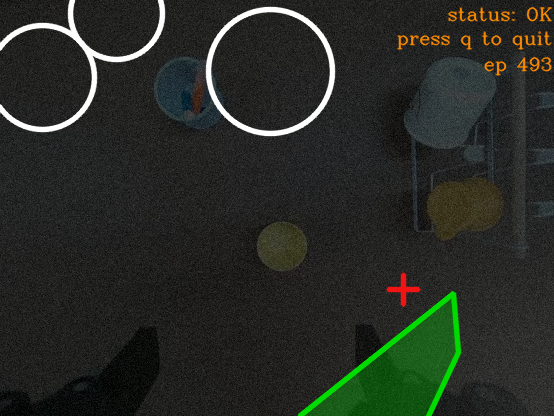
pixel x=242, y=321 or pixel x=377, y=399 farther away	pixel x=242, y=321
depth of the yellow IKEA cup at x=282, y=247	56.3 centimetres
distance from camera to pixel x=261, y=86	56.6 centimetres
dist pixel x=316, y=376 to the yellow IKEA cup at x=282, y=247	25.4 centimetres
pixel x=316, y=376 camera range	61.1 centimetres
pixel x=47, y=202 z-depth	59.2 centimetres
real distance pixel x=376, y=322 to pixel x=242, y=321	23.9 centimetres
